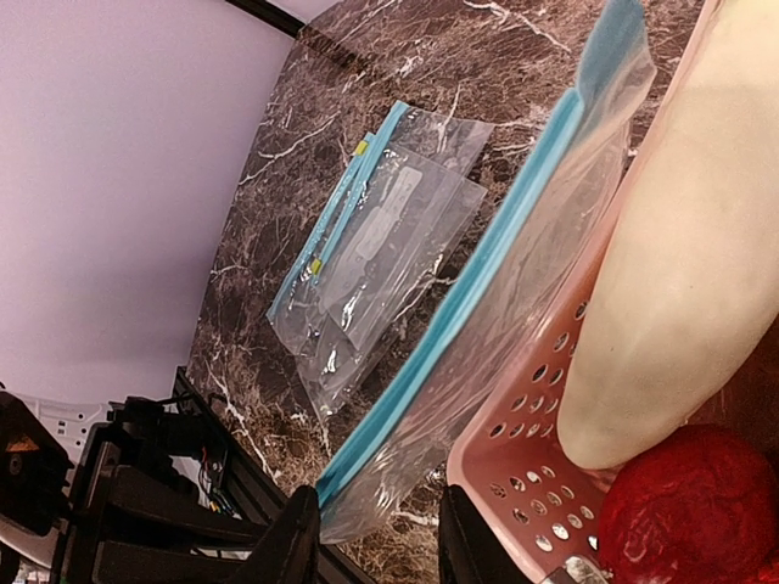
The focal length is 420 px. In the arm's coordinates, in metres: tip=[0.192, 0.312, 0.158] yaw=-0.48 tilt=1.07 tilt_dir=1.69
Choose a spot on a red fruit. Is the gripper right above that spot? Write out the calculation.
Red fruit: pixel (688, 516)
Going straight down, the gripper lands at: (576, 463)
Gap right in the picture: about 0.064 m
Gap up in the picture: about -0.016 m
Picture right, in the arm's axes = (cos(yaw), sin(yaw)) = (cos(-0.48), sin(-0.48)) = (0.887, -0.462)
Picture up, in the arm's axes = (-sin(yaw), cos(yaw)) = (0.462, 0.887)
Move = gap right * picture right + gap up * picture up = 0.064 * (0.887, -0.462) + (-0.016) * (0.462, 0.887) = (0.049, -0.044) m
Goal = tip + move = (0.192, 0.312) + (0.049, -0.044) = (0.241, 0.268) m
Distance to move = sqrt(0.049^2 + (-0.044)^2) = 0.066 m
Lined up (within 0.02 m)? 0.066 >= 0.02, so no
